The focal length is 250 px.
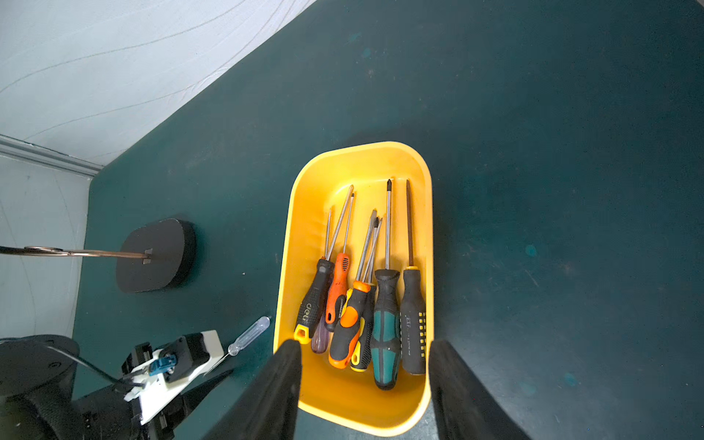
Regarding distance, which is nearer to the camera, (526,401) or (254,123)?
(526,401)

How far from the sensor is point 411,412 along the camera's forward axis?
204 mm

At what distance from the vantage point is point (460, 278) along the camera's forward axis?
26.6 cm

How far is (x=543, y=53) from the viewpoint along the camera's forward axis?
0.287 metres

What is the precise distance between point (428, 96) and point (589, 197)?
0.687ft

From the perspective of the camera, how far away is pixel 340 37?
434 mm

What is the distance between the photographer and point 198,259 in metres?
0.444

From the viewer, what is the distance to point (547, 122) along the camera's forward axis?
0.881 feet

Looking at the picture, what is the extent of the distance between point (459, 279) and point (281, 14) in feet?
1.834

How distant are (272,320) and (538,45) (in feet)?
1.544

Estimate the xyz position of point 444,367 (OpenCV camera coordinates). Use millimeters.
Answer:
(29, 45, 79)

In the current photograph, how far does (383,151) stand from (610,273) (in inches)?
9.17

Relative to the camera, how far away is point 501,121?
28.8 centimetres

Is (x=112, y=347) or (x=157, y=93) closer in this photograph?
(x=112, y=347)

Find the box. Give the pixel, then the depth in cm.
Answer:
(304, 213), 31.7 cm

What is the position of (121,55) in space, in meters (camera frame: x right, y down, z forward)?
(-0.477, -0.310, 0.505)

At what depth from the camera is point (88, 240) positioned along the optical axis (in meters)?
0.630

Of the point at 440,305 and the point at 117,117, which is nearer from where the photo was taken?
the point at 440,305
